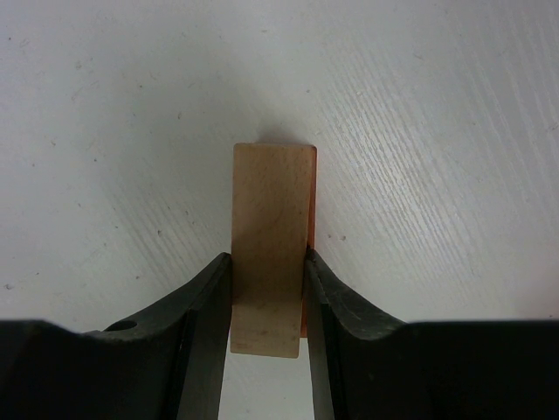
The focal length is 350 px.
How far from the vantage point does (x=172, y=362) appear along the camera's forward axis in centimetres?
6.7

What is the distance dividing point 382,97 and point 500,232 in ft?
0.277

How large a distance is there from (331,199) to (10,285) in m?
0.174

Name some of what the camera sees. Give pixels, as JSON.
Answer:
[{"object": "orange underside", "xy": [312, 210]}]

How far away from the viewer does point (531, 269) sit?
0.164 meters

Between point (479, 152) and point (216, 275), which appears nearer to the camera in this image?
point (216, 275)

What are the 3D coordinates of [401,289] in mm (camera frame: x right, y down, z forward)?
(59, 38, 169)

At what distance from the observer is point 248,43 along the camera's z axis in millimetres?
147

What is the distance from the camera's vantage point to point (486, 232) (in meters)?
0.161

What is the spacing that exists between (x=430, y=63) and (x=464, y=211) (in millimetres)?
68

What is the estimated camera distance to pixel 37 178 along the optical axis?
0.544 feet

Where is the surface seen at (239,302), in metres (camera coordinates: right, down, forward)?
(-0.017, 0.036, 0.140)

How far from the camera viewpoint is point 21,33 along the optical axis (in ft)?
0.494

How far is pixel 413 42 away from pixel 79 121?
0.499 ft

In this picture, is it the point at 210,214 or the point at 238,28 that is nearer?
the point at 238,28

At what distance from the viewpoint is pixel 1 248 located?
176 mm

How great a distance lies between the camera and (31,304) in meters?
0.183

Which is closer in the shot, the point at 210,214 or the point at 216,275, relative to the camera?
the point at 216,275
